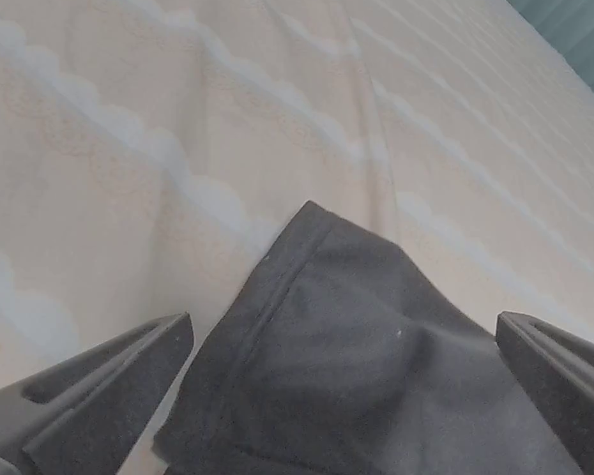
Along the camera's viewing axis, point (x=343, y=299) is 13.6 centimeters out.
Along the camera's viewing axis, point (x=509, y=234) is 22.2 centimeters out.
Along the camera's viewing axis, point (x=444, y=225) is 19.5 centimeters out.
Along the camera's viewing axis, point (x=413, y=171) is 20.0 centimeters out.
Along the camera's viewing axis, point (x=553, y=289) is 22.3 centimeters out.
